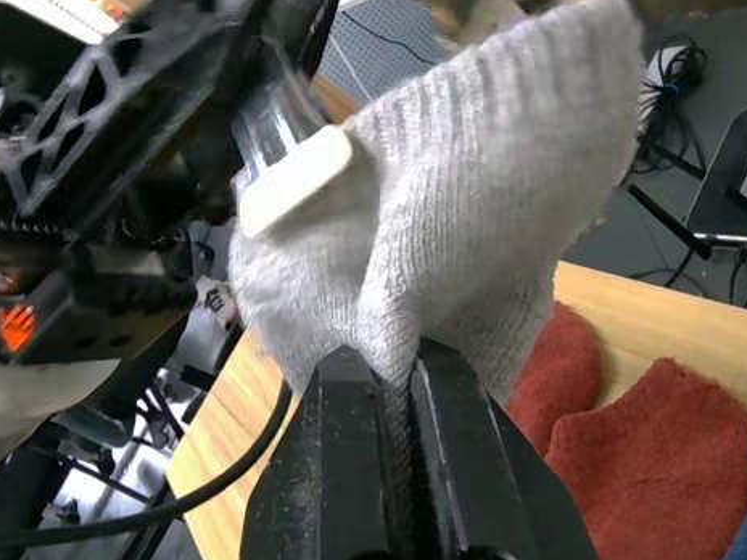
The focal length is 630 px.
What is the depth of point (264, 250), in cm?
10.0
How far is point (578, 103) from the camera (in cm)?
7.9
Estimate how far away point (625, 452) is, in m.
0.280
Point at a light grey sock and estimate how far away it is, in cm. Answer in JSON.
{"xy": [491, 156], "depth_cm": 8.3}
